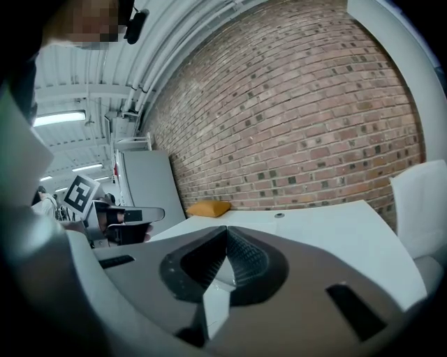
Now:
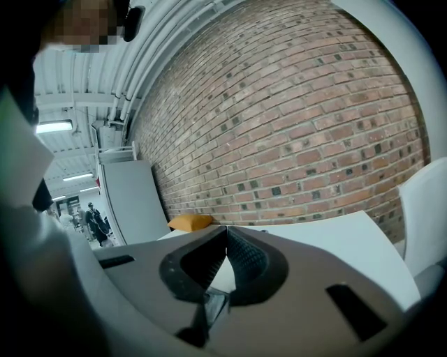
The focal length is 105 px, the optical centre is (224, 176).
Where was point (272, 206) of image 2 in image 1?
[287, 193]
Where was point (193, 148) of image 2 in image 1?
[216, 140]
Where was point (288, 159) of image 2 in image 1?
[303, 153]
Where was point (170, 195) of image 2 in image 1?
[187, 184]
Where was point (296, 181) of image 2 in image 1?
[309, 172]
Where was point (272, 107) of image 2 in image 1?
[291, 109]
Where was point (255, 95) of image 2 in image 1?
[278, 97]
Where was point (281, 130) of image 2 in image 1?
[298, 128]
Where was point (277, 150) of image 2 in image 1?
[295, 145]
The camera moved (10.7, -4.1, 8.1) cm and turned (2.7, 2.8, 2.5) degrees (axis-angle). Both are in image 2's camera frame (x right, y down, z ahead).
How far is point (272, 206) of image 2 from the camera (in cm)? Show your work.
In image 1: (287, 193)
Lens distortion: too large to triangulate
Depth: about 49.7 cm
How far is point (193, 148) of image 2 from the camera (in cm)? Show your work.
In image 1: (216, 140)
Lens distortion: small
Without the rotation = (216, 140) rotated by (-2.7, -2.8, -2.5) degrees = (210, 146)
Parallax in x = 210 - 193 = 17 px
Pixels from centre = 210 - 224 = -14 px
Depth = (focal length * move right - pixels from centre * move ahead) / parallax = (105 * 10.7 - (-14) * 8.1) / 17 = (1123.5 - (-113.4)) / 17 = 1236.9 / 17 = 72.8 cm
